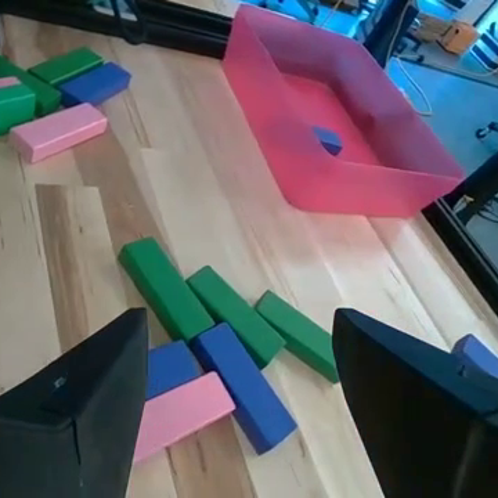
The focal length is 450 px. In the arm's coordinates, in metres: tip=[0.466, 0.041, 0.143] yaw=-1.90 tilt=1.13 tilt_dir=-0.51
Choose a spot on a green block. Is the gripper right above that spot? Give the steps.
Green block: pixel (180, 311)
Spot straight below the gripper: (118, 485)
Gap right in the image ≈ 0.022 m
Gap up in the image ≈ 0.096 m
Image right, in the arm's axes = (cos(yaw), sin(yaw)) = (cos(-1.90), sin(-1.90)) = (-0.323, -0.946)
Image up, in the arm's axes = (-sin(yaw), cos(yaw)) = (0.946, -0.323)
Move = gap right × image right + gap up × image up = 0.022 × (-0.323, -0.946) + 0.096 × (0.946, -0.323) = (0.084, -0.052) m
New position = tip + move = (0.466, 0.041) + (0.084, -0.052) = (0.550, -0.011) m
Length of the move = √(0.084² + (-0.052)²) = 0.099 m
Lined up (within 0.02 m)? 0.099 ≥ 0.02, so no
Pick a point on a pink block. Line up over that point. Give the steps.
Pink block: pixel (190, 407)
Spot straight below the gripper: (118, 485)
Gap right in the image ≈ 0.030 m
Gap up in the image ≈ 0.039 m
Image right, in the arm's axes = (cos(yaw), sin(yaw)) = (cos(-1.90), sin(-1.90)) = (-0.323, -0.946)
Image up, in the arm's axes = (-sin(yaw), cos(yaw)) = (0.946, -0.323)
Move = gap right × image right + gap up × image up = 0.030 × (-0.323, -0.946) + 0.039 × (0.946, -0.323) = (0.027, -0.041) m
New position = tip + move = (0.466, 0.041) + (0.027, -0.041) = (0.493, 0.000) m
Length of the move = √(0.027² + (-0.041)²) = 0.049 m
Lined up before moving (within 0.02 m)? 0.049 ≥ 0.02, so no
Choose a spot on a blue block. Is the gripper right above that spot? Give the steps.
Blue block: pixel (263, 417)
Spot straight below the gripper: (118, 485)
Gap right in the image ≈ 0.074 m
Gap up in the image ≈ 0.040 m
Image right, in the arm's axes = (cos(yaw), sin(yaw)) = (cos(-1.90), sin(-1.90)) = (-0.323, -0.946)
Image up, in the arm's axes = (-sin(yaw), cos(yaw)) = (0.946, -0.323)
Move = gap right × image right + gap up × image up = 0.074 × (-0.323, -0.946) + 0.040 × (0.946, -0.323) = (0.014, -0.083) m
New position = tip + move = (0.466, 0.041) + (0.014, -0.083) = (0.480, -0.042) m
Length of the move = √(0.014² + (-0.083)²) = 0.084 m
Lined up (within 0.02 m)? 0.084 ≥ 0.02, so no
